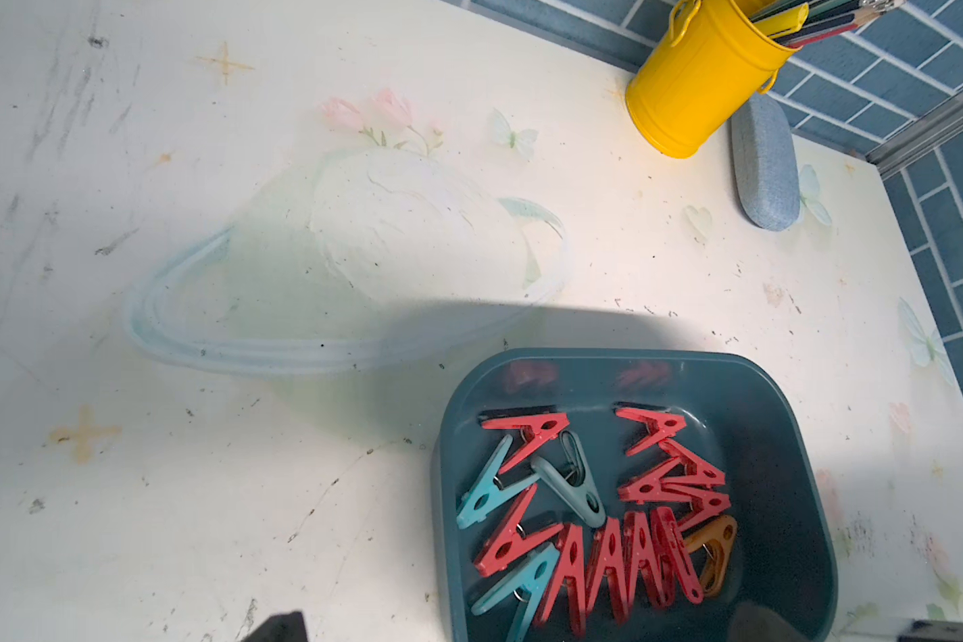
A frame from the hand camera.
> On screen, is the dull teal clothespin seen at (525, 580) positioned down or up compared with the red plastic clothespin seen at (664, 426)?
down
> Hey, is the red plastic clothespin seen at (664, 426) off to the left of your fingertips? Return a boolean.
false
